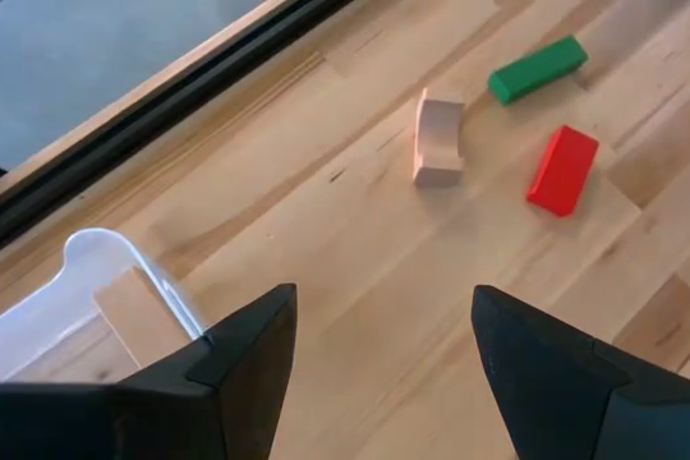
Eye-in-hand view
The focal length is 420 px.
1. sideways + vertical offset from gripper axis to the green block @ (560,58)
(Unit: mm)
149 millimetres right; 75 millimetres up
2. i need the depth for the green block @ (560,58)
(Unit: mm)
around 319 millimetres
